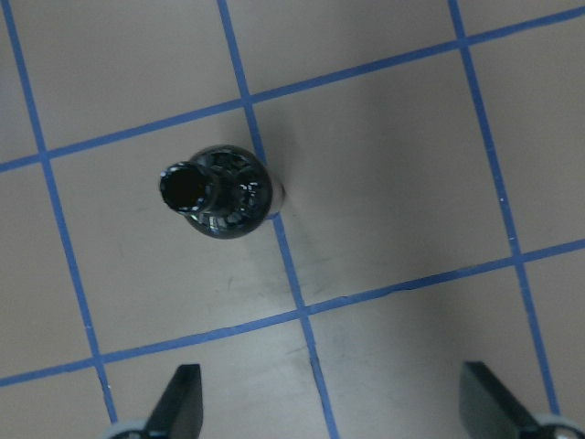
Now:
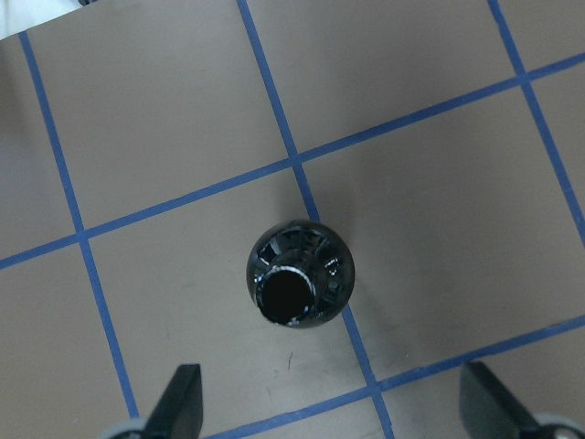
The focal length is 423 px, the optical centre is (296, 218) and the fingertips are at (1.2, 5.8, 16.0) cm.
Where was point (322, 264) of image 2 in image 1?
[239, 183]
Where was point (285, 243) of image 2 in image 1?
[212, 161]
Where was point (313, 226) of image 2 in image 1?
[243, 153]
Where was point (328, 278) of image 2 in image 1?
[247, 197]
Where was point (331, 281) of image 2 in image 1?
[250, 200]
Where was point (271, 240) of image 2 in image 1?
[200, 158]
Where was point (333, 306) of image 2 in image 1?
[251, 220]
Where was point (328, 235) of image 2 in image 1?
[254, 163]
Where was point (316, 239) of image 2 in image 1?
[241, 163]
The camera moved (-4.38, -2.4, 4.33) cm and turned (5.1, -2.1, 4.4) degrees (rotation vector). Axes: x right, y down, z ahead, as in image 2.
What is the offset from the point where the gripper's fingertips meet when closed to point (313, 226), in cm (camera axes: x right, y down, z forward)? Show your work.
Match in image 1: (243, 153)
Lens distortion: small
Corrected for the turn = (243, 153) rotated by (-5.1, 2.1, -4.4) degrees = (256, 195)
Parallax in x = 256 − 313 = -57 px
Pixels from centre = 256 − 296 = -40 px
Depth = (focal length × move right − pixels from centre × move ahead) / parallax = (423 × (-4.38) − (-40) × 4.33) / (-57) = (-1852.74 − (-173.2)) / (-57) = -1679.54 / (-57) = 29.5 cm
Right of the camera = (x − centre x) × depth / focal length = (313 − 296) × 29.5 / 423 = 1.2 cm
Down from the camera = (y − centre y) × depth / focal length = (226 − 218) × 29.5 / 423 = 0.6 cm
From the fingertips = (right, down, depth) − fingertips = (1.2, 0.6, 29.5) − (1.2, 5.8, 16.0) = (0.0, -5.2, 13.5) cm
Between the fingers? no
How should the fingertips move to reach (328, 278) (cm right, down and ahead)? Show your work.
Match in image 1: (247, 197)
Lens distortion: small
Corrected for the turn = (247, 197) rotated by (-5.1, 2.1, -4.4) degrees = (263, 238)
Parallax in x = 263 − 328 = -65 px
Pixels from centre = 263 − 296 = -33 px
Depth = (focal length × move right − pixels from centre × move ahead) / parallax = (423 × (-4.38) − (-33) × 4.33) / (-65) = (-1852.74 − (-142.89)) / (-65) = -1709.85 / (-65) = 26.3 cm
Right of the camera = (x − centre x) × depth / focal length = (328 − 296) × 26.3 / 423 = 2.0 cm
Down from the camera = (y − centre y) × depth / focal length = (278 − 218) × 26.3 / 423 = 3.7 cm
From the fingertips = (right, down, depth) − fingertips = (2.0, 3.7, 26.3) − (1.2, 5.8, 16.0) = (0.8, -2.1, 10.3) cm
Between the fingers? no
